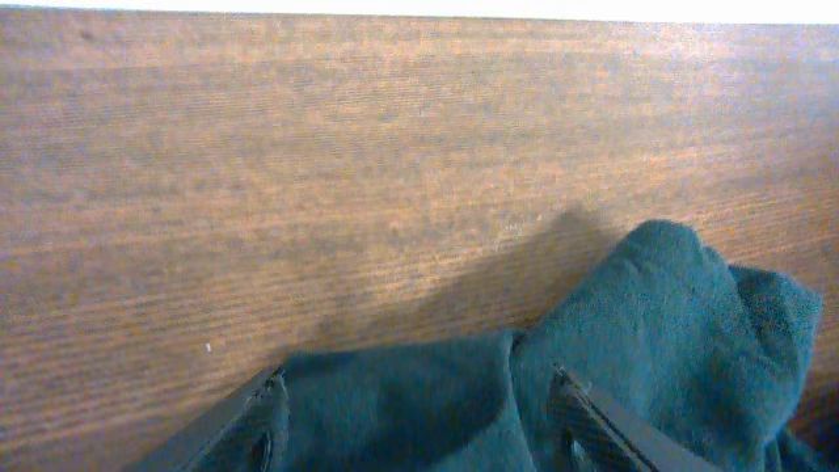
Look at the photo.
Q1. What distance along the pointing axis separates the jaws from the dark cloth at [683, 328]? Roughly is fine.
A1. 4 cm

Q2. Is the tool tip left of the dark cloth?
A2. Yes

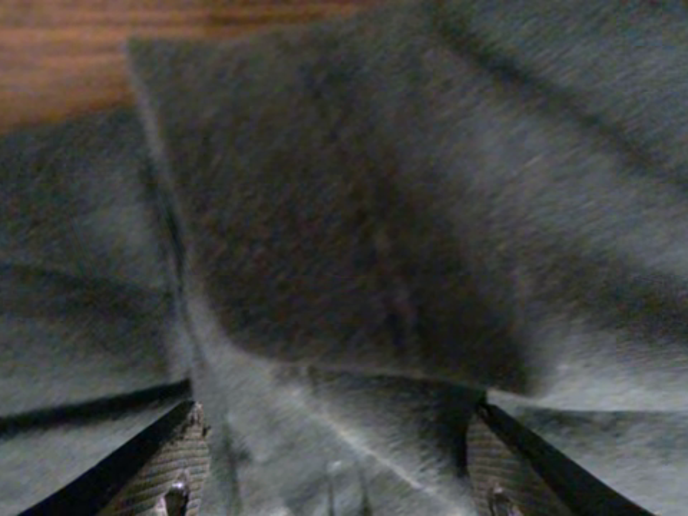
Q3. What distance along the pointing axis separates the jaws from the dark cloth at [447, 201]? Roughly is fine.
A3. 2 cm

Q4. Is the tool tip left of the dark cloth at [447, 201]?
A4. Yes

